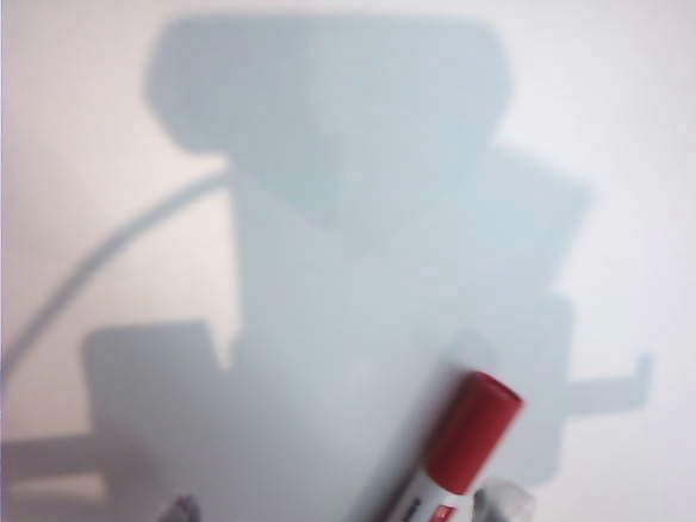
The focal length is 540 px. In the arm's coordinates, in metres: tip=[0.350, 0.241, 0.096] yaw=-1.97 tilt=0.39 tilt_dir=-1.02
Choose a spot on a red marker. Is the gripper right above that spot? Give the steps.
Red marker: at (485, 408)
Spot straight below the gripper: (310, 369)
Offset right in the image ≈ 0.049 m
Offset up in the image ≈ -0.012 m
Image right, in the arm's axes = (cos(yaw), sin(yaw)) = (cos(-1.97), sin(-1.97)) = (-0.389, -0.921)
Image up, in the arm's axes = (-sin(yaw), cos(yaw)) = (0.921, -0.389)
Move = offset right × image right + offset up × image up = 0.049 × (-0.389, -0.921) + (-0.012) × (0.921, -0.389) = (-0.030, -0.040) m
Goal = tip + move = (0.350, 0.241) + (-0.030, -0.040) = (0.320, 0.201) m
Length of the move = √((-0.030)² + (-0.040)²) = 0.050 m
Lined up (within 0.02 m)? 0.050 ≥ 0.02, so no
